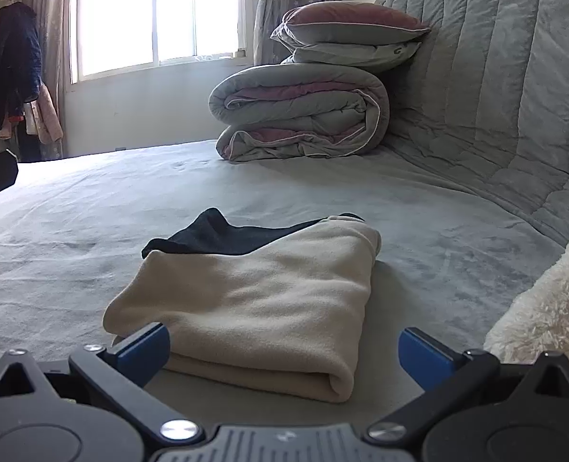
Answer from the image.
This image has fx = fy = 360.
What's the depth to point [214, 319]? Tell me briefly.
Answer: The camera sees point [214, 319] at a depth of 26.0 cm.
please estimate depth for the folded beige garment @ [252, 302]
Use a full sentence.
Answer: From where the picture was taken, the folded beige garment @ [252, 302] is about 27.6 cm away.
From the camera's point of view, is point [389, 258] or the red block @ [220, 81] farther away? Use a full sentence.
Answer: I can't answer that: there isn't a red block in the photo.
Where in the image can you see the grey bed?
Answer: [447, 207]
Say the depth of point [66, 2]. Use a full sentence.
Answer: The distance between the camera and point [66, 2] comes out to 194.3 cm.
